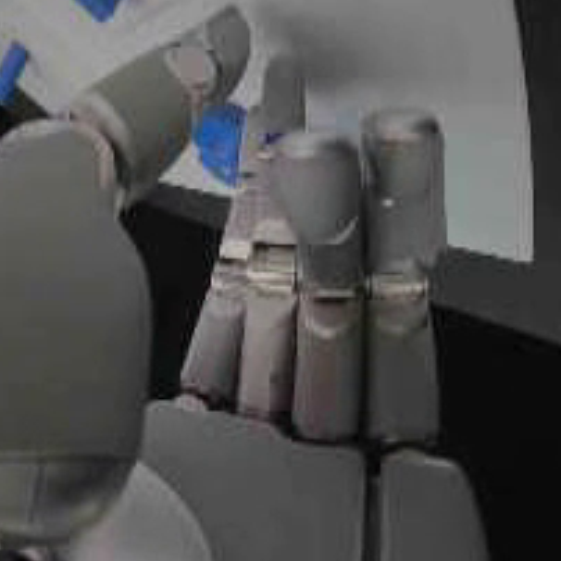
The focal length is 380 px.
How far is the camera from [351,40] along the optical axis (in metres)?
0.116

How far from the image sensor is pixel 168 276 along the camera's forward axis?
0.917 m

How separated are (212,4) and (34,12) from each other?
0.136 metres

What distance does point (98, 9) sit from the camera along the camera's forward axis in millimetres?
104

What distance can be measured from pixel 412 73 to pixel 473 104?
0.023 meters

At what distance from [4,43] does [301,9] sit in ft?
0.839

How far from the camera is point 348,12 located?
0.349 ft

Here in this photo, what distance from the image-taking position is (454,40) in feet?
0.331

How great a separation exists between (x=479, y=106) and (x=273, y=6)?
0.076m

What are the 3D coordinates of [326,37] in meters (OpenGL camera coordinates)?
(0.019, 0.065, -0.120)

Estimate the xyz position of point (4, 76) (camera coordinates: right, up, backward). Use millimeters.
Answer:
(-179, 106, -186)

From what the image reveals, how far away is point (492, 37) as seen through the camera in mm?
94

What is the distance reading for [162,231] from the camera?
0.985m

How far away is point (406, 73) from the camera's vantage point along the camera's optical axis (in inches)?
4.74

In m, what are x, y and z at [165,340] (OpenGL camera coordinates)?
(-0.266, -0.117, -0.869)

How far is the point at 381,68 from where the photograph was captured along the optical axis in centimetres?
12.3
